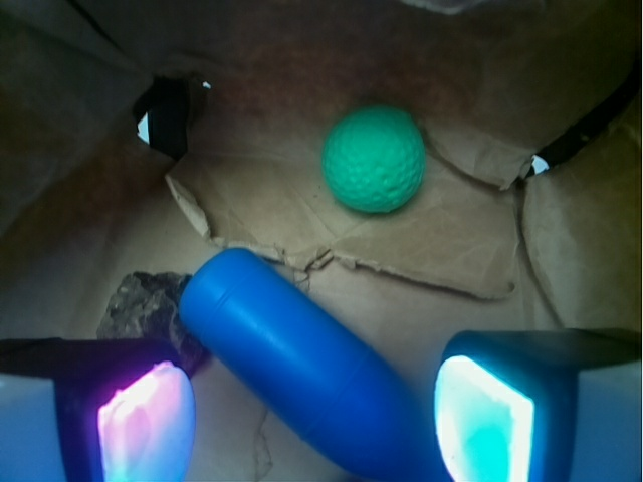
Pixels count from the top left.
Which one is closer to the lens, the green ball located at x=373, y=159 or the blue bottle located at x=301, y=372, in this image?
Between the green ball located at x=373, y=159 and the blue bottle located at x=301, y=372, the lens is nearest to the blue bottle.
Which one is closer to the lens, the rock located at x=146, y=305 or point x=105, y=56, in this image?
Between the rock located at x=146, y=305 and point x=105, y=56, the lens is nearest to point x=105, y=56.
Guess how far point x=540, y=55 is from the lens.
Point x=540, y=55 appears at a camera distance of 3.4 in.
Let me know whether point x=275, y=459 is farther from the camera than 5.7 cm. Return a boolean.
True
